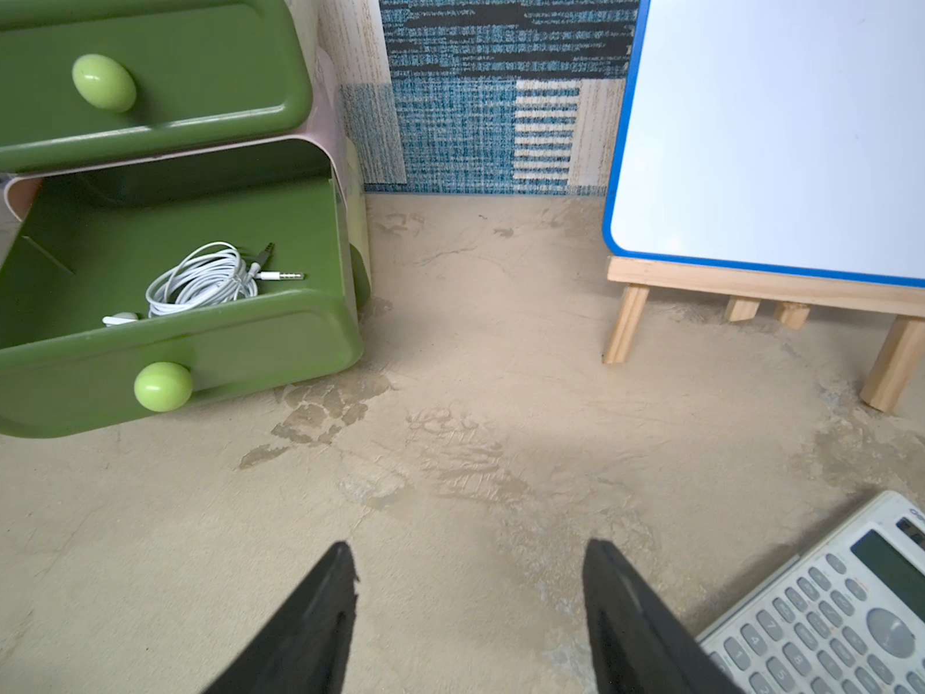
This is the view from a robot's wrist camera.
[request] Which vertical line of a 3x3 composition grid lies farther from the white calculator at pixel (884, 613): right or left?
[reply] left
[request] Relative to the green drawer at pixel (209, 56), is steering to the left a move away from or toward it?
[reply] toward
